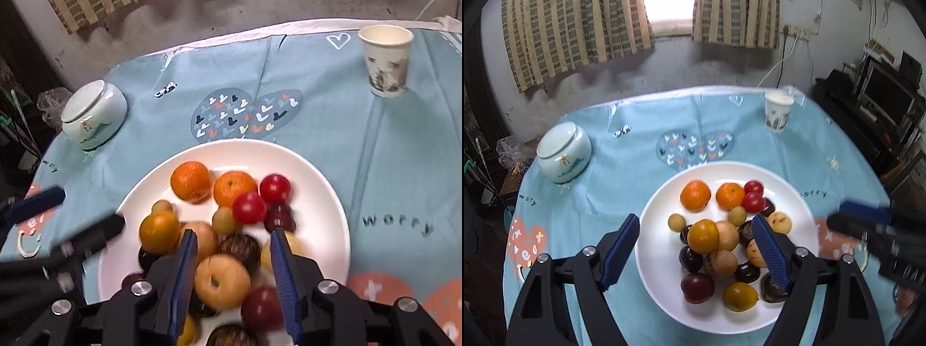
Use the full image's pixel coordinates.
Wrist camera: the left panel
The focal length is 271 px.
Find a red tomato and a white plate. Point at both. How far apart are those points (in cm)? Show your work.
Red tomato: pixel (248, 207), depth ≈ 23.5 cm
White plate: pixel (331, 207), depth ≈ 22.3 cm
Difference in the image plane ≈ 7.2 cm
Depth difference = 23.5 − 22.3 = 1.2 cm
Total distance = √(difference in the image plane² + depth difference²) = √(7.2² + 1.2²) = 7.3 cm
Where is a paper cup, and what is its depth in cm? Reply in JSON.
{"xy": [387, 61], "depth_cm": 26.8}
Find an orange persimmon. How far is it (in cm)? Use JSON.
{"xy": [159, 232], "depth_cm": 22.4}
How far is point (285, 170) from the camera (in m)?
0.272
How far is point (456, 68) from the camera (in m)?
0.286
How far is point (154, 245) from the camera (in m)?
0.225
